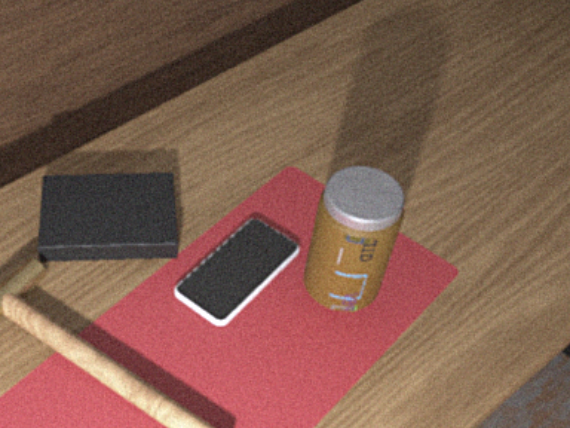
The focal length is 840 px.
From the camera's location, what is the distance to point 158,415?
0.792m

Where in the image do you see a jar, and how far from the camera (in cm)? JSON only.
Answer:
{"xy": [354, 238], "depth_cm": 83.4}

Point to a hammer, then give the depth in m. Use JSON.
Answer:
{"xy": [86, 357], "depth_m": 0.819}

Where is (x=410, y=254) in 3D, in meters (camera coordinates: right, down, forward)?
(0.142, 0.047, 0.994)

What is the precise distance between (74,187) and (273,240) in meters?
0.240

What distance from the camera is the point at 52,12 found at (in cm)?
105.8

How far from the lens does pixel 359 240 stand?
835mm

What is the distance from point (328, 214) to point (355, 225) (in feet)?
0.103

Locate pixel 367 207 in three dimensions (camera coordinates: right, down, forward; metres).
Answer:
(0.078, -0.006, 0.833)

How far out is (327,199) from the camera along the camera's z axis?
83.8 centimetres

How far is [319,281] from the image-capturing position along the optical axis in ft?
2.957

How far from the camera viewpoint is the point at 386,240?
2.776ft

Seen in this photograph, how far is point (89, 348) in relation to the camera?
0.826 m

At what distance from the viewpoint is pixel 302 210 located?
1.022 m
